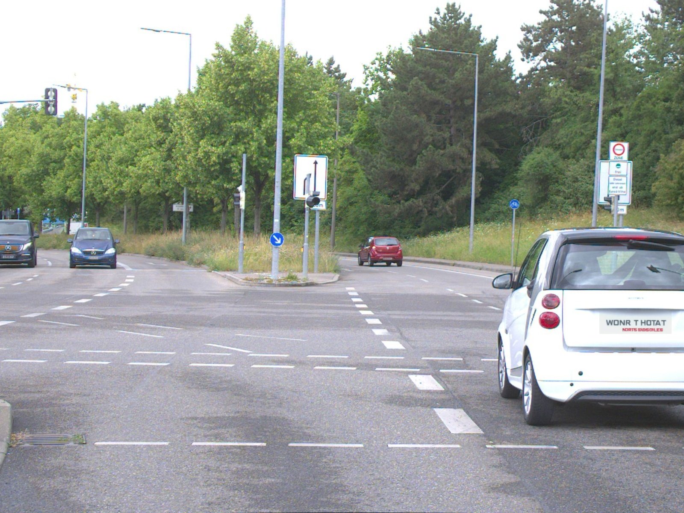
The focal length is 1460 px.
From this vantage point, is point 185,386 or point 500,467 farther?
point 185,386

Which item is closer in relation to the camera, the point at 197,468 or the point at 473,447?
the point at 197,468

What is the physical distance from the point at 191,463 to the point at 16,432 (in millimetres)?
1619

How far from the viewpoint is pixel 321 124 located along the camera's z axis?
62.2 metres

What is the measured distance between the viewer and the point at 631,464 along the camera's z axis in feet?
31.8

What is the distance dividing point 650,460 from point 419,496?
2149 millimetres

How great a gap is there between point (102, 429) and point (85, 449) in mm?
902

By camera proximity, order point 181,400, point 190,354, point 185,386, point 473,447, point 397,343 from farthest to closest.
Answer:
point 397,343
point 190,354
point 185,386
point 181,400
point 473,447

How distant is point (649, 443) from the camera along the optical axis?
10.7 m

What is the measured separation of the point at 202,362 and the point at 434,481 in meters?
8.03

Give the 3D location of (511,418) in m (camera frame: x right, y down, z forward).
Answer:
(1.38, 1.31, 11.93)

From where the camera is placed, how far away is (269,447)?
33.5 feet

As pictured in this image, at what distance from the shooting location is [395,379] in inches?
600

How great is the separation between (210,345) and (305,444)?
923cm

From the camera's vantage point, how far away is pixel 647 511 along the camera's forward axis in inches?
321

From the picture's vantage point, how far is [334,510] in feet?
26.2

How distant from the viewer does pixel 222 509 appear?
26.4ft

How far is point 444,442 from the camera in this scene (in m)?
10.6

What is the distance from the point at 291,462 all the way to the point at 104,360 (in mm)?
7771

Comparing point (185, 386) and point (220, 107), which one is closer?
point (185, 386)

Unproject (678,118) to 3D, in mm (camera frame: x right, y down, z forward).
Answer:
(18144, -7384, 79089)

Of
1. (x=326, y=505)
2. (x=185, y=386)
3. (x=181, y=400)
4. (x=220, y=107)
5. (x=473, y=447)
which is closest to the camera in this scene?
(x=326, y=505)

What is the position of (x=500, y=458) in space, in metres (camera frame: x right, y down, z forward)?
(1.07, 1.35, 9.85)
